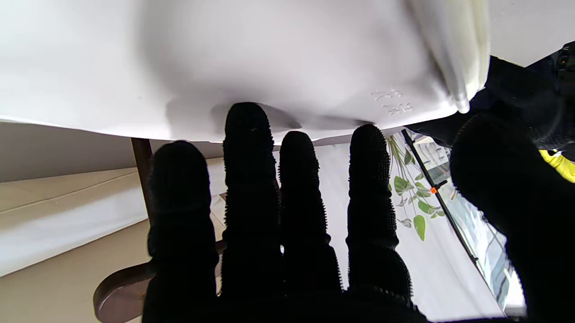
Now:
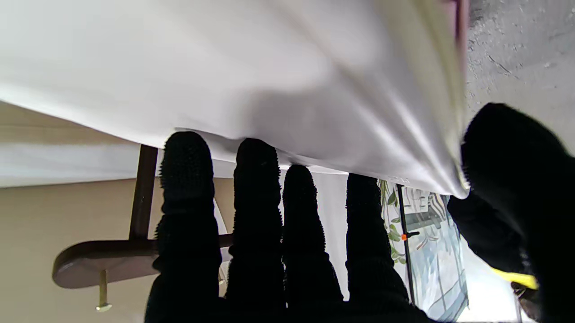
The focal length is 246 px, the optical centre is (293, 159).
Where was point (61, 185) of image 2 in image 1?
[87, 246]
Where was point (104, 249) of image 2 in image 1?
[135, 274]
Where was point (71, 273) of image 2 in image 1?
[111, 307]
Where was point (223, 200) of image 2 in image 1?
hidden
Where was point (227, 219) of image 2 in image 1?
hidden
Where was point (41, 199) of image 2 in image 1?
[73, 265]
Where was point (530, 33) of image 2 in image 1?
out of view
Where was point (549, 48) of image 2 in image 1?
out of view
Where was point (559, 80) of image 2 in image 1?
out of view
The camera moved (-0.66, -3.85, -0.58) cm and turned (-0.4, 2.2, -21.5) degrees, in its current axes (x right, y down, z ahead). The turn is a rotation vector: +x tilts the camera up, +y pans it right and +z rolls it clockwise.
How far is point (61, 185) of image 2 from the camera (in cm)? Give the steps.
Match in image 1: (87, 246)
Lens distortion: small
Without the rotation = (87, 246) rotated by (0.4, -2.2, 21.5) degrees = (53, 161)
Parallax in y = 161 - 185 = -24 px
Pixels from centre = 161 - 159 = 2 px
Depth = (focal length · move down - pixels from centre · move ahead) / parallax = (246 · (-3.85) - 2 · (-0.58)) / (-24) = (-947.1 - (-1.16)) / (-24) = -945.94 / (-24) = 39.4 cm
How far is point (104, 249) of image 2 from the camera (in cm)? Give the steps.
Match in image 1: (135, 274)
Lens distortion: small
Without the rotation = (135, 274) rotated by (0.4, -2.2, 21.5) degrees = (90, 206)
Parallax in y = 206 - 249 = -43 px
Pixels from centre = 206 - 159 = 47 px
Depth = (focal length · move down - pixels from centre · move ahead) / parallax = (246 · (-3.85) - 47 · (-0.58)) / (-43) = (-947.1 - (-27.26)) / (-43) = -919.84 / (-43) = 21.4 cm
